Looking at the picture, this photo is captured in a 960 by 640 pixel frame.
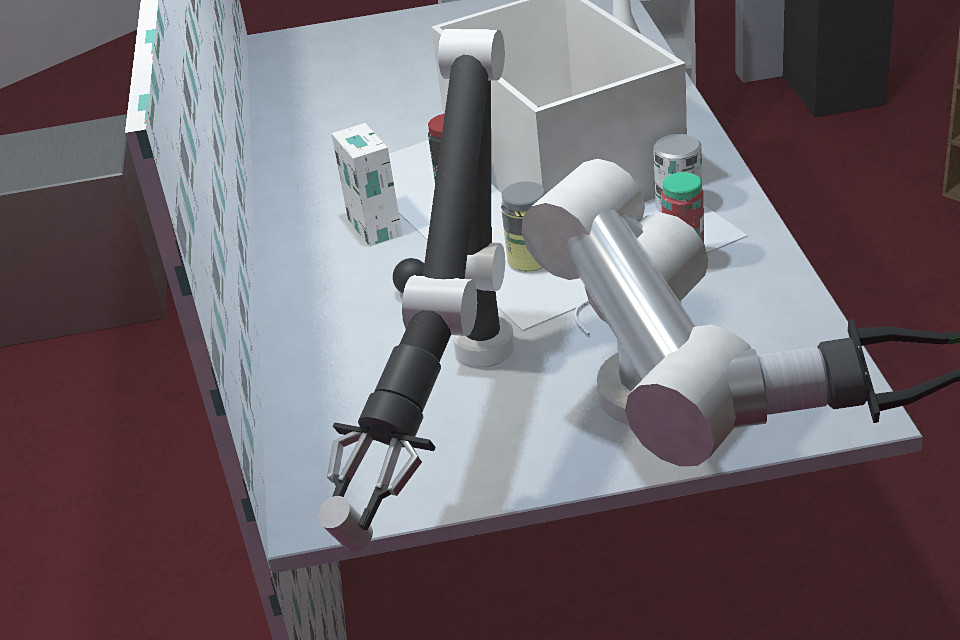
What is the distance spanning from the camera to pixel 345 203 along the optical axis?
225.2 cm

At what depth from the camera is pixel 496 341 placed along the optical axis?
190.4 centimetres

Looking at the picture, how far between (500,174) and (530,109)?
0.23m

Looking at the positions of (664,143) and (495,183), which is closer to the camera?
(664,143)

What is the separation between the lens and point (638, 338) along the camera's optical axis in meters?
1.54

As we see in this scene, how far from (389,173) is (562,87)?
1.600 ft

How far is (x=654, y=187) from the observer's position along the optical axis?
2210 mm

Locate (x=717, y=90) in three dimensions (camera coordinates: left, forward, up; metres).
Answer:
(-0.755, 4.379, 0.730)

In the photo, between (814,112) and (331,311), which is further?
(814,112)

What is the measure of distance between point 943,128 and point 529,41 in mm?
2067

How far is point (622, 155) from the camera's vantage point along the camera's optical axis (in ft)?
7.05

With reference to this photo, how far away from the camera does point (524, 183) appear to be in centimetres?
206.3

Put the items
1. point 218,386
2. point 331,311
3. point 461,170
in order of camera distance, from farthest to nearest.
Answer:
point 331,311, point 461,170, point 218,386

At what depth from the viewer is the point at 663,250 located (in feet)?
5.48

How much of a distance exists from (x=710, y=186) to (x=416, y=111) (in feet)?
2.02

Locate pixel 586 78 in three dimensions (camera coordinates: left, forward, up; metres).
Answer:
(-0.188, 2.428, 0.426)

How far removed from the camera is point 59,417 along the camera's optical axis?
337.4cm

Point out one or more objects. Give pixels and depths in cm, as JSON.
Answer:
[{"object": "cylinder", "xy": [344, 523], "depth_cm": 144.3}]
